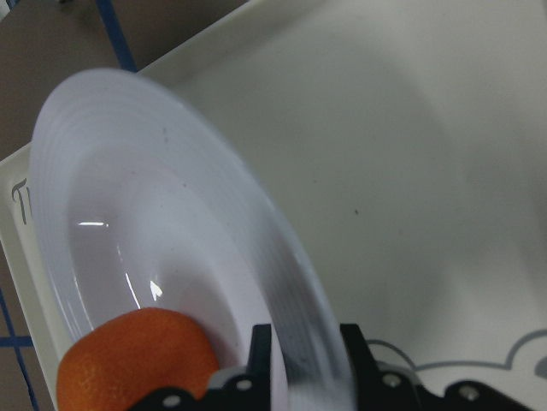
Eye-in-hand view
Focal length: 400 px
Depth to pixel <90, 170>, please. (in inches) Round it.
Roughly 8 inches from the viewpoint.

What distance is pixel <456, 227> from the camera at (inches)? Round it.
Estimated at 6 inches.

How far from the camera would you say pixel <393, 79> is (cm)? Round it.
I'd say 15 centimetres.

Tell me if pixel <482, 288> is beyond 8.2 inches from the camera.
no

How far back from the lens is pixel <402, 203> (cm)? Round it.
Pixel <402, 203> sits about 16 centimetres away.

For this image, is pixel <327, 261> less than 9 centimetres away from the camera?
no

